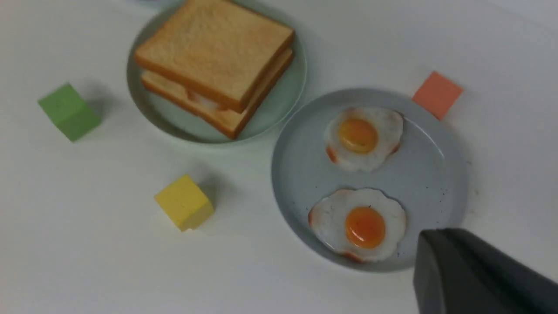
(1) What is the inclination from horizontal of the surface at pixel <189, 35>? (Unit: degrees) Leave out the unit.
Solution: 7
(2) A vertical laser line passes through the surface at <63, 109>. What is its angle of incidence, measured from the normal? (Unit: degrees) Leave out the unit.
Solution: 1
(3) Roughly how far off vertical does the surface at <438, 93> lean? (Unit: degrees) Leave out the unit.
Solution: 86
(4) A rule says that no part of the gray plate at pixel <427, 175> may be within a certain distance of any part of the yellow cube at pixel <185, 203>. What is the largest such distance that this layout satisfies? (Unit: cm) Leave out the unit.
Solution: 6
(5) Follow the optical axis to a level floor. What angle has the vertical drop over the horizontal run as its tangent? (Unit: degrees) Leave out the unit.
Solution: 66
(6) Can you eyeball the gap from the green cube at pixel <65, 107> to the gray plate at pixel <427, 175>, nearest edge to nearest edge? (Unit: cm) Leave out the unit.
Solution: 18
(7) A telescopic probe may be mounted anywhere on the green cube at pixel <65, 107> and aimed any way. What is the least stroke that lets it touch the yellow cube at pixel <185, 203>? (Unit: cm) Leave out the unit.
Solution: 11
